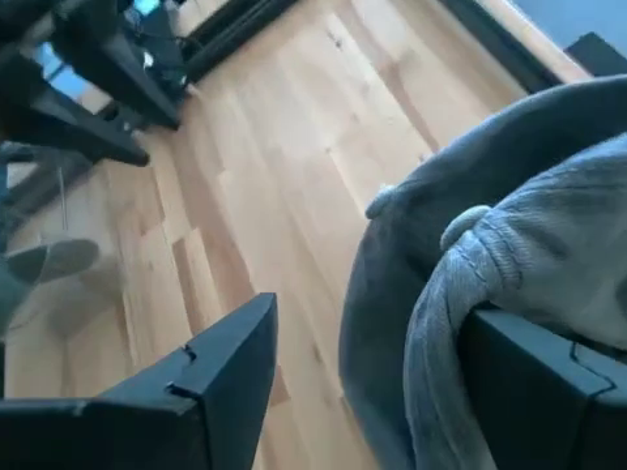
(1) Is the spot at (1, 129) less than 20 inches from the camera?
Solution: yes
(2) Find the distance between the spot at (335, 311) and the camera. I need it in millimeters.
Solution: 394 millimeters
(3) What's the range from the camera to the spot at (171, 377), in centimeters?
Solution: 6.3 centimeters
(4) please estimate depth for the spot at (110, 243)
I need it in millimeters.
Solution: 590 millimeters
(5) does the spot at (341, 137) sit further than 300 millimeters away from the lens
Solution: yes
